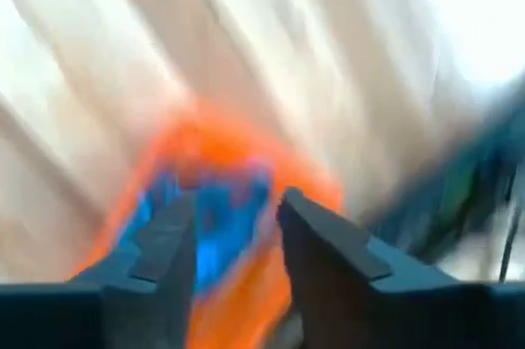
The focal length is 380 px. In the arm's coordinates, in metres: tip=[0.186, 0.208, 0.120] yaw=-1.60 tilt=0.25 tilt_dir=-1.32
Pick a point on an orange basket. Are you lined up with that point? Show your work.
Orange basket: at (207, 139)
Going straight down, the gripper lands at: (174, 111)
Error right in the image ≈ 0.020 m
Error up in the image ≈ -0.018 m
Image right, in the arm's axes = (cos(yaw), sin(yaw)) = (cos(-1.60), sin(-1.60)) = (-0.029, -1.000)
Image up, in the arm's axes = (-sin(yaw), cos(yaw)) = (1.000, -0.029)
Move = error right * image right + error up * image up = 0.020 * (-0.029, -1.000) + (-0.018) * (1.000, -0.029) = (-0.019, -0.019) m
Goal = tip + move = (0.186, 0.208) + (-0.019, -0.019) = (0.167, 0.189) m
Distance to move = sqrt((-0.019)^2 + (-0.019)^2) = 0.027 m
Lined up (within 0.02 m)? 0.027 >= 0.02, so no
